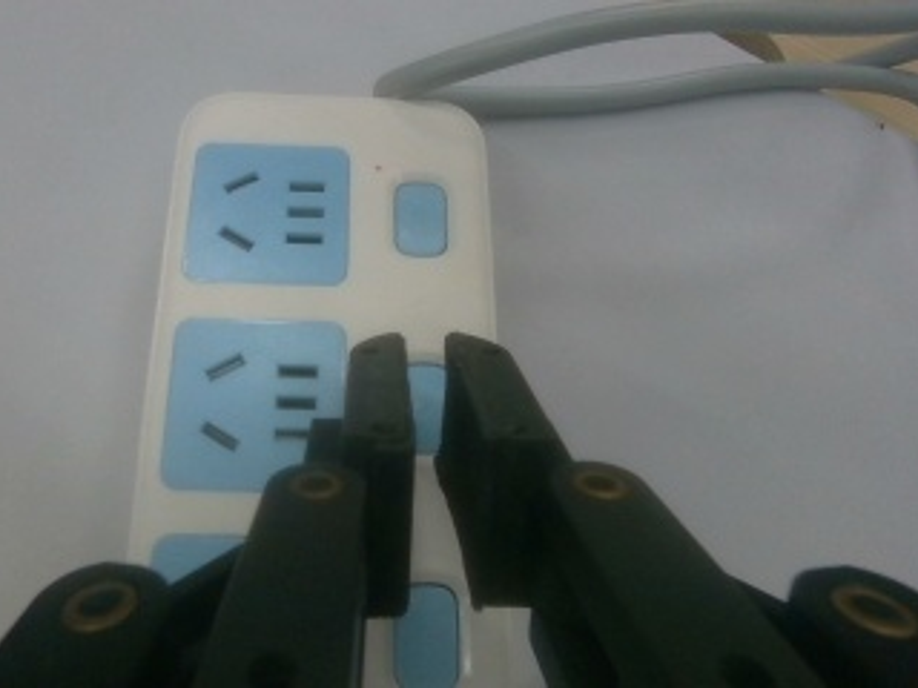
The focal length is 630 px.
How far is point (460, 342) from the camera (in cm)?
9.6
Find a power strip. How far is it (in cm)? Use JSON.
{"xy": [331, 247], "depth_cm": 13.3}
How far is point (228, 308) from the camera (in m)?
0.127
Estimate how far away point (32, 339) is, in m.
0.153
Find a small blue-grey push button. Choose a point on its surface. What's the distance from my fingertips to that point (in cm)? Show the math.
Where the fingertips would meet: at (418, 380), depth ≈ 11.2 cm
Small blue-grey push button: at (417, 193), depth ≈ 13.9 cm
Ahead = object depth - fingertip depth = 13.9 - 11.2 = 2.7 cm
Right of the fingertips ≈ 0.2 cm
Down from the fingertips ≈ -4.0 cm
Straight-line distance = sqrt(ahead^2 + right^2 + down^2) = sqrt(2.7^2 + 0.2^2 + (-4.0)^2) = 4.8 cm
